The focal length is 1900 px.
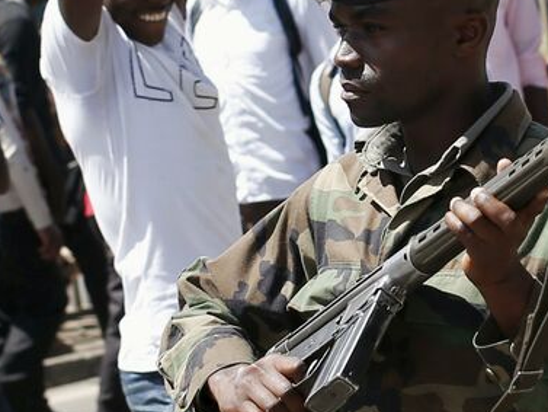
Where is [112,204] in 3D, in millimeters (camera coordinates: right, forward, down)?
(-360, 4247, -3)

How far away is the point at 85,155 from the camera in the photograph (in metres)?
4.26

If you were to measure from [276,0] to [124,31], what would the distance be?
7.37 ft

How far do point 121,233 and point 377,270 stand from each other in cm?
168

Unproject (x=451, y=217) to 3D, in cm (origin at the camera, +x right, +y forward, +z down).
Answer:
(22, 236, 1)

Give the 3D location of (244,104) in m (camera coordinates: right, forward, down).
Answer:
(-0.10, 6.50, -0.35)

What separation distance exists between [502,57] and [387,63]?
3.78 m

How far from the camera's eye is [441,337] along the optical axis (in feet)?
8.91

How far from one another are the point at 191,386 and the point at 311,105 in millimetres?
3703

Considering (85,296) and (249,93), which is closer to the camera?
(249,93)

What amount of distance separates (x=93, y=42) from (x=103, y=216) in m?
0.42

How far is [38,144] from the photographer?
8145mm

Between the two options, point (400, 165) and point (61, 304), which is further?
point (61, 304)

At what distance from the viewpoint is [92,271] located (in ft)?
28.3

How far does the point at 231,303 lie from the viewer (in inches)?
117

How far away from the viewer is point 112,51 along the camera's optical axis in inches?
166

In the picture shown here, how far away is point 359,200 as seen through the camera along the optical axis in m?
2.88

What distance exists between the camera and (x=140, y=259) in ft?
13.8

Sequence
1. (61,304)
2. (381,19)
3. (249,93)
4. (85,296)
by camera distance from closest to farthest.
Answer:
(381,19)
(249,93)
(61,304)
(85,296)

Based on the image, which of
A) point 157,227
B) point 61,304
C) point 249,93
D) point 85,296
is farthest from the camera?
point 85,296

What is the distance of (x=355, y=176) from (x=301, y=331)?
31 cm

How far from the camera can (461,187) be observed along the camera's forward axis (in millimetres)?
2719
